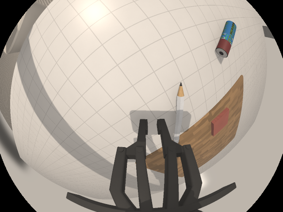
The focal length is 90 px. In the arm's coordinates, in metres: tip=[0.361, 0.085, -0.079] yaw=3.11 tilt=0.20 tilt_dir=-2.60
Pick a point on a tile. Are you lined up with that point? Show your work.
Tile: at (220, 122)
Spot straight below the gripper: (150, 118)
Offset right in the picture ~ 0.138 m
Offset up in the picture ~ -0.026 m
Picture right, in the arm's axes = (cos(yaw), sin(yaw)) = (cos(3.11), sin(3.11)) = (-1.000, 0.032)
Picture up, in the arm's axes = (-sin(yaw), cos(yaw)) = (-0.032, -1.000)
Move = offset right * picture right + offset up * picture up = 0.138 * (-1.000, 0.032) + (-0.026) * (-0.032, -1.000) = (-0.137, 0.030) m
Target = tip + move = (0.361, 0.085) + (-0.137, 0.030) = (0.224, 0.115) m
Length of the move = sqrt((-0.137)**2 + 0.030**2) = 0.140 m
Lined up (within 0.02 m)? 0.140 >= 0.02, so no
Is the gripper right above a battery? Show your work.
Battery: at (222, 44)
Spot straight below the gripper: (150, 118)
Offset right in the picture ~ 0.087 m
Offset up in the picture ~ 0.100 m
Picture right, in the arm's axes = (cos(yaw), sin(yaw)) = (cos(3.11), sin(3.11)) = (-1.000, 0.032)
Picture up, in the arm's axes = (-sin(yaw), cos(yaw)) = (-0.032, -1.000)
Move = offset right * picture right + offset up * picture up = 0.087 * (-1.000, 0.032) + 0.100 * (-0.032, -1.000) = (-0.090, -0.097) m
Target = tip + move = (0.361, 0.085) + (-0.090, -0.097) = (0.271, -0.012) m
Length of the move = sqrt((-0.090)**2 + (-0.097)**2) = 0.132 m
Lined up (within 0.02 m)? 0.132 >= 0.02, so no
